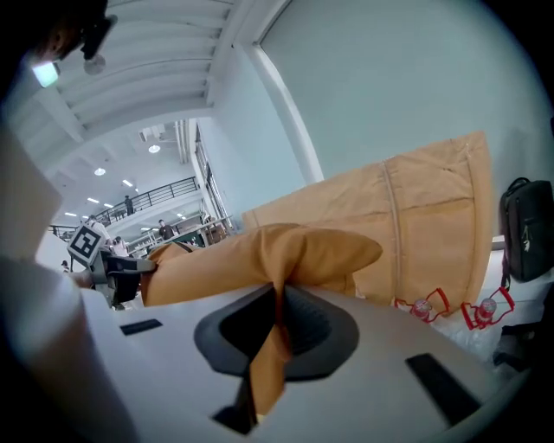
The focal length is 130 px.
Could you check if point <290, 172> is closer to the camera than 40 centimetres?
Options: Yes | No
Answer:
No
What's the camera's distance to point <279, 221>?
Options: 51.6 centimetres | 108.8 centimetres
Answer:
108.8 centimetres
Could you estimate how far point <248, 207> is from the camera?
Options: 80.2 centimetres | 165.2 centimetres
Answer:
165.2 centimetres
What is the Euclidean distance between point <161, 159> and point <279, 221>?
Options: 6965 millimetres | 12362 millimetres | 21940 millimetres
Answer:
6965 millimetres
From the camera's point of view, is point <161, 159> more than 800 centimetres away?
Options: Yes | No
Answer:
No
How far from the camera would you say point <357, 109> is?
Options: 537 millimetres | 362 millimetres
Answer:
537 millimetres
